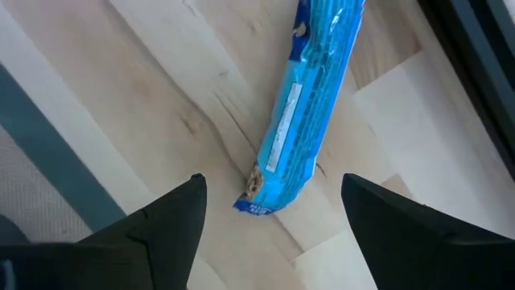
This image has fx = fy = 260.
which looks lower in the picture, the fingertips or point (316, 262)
point (316, 262)
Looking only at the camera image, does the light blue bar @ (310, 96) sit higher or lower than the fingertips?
higher
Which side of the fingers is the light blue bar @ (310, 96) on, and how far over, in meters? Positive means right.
0.015
